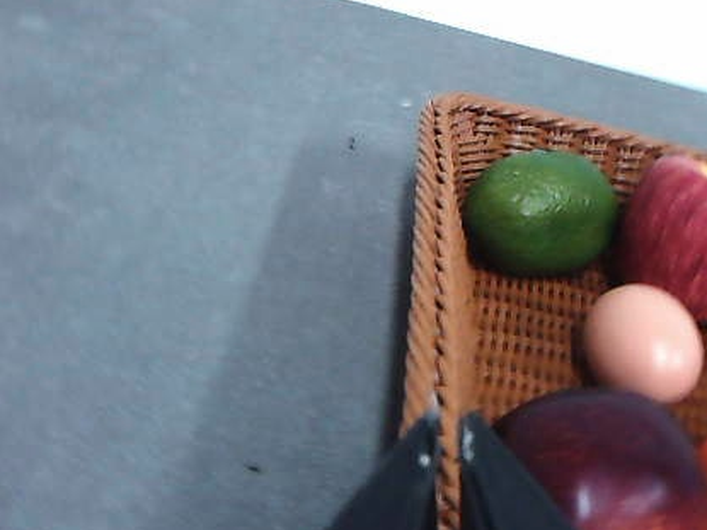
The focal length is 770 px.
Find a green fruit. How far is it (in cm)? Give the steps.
Location: (542, 207)
Edge pixels: (540, 150), (540, 275)
Apparent span = 275 - 150 = 125 px
Actual span: about 5.7 cm
Distance from the camera = focal length * actual span / apparent span = 770 * 5.7 / 125 = 35.1 cm
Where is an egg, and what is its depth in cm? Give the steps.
Location: (641, 338)
Edge pixels: (585, 322), (702, 358)
Apparent span = sqrt((702 - 585)^2 + (358 - 322)^2) = 122 px
Actual span: about 4.7 cm
Distance from the camera = focal length * actual span / apparent span = 770 * 4.7 / 122 = 29.7 cm
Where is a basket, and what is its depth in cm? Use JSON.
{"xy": [493, 334], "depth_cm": 32.7}
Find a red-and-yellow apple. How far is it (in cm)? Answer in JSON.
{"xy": [701, 236], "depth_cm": 33.7}
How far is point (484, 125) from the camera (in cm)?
40.0
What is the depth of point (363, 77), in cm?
55.6
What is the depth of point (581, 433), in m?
0.205
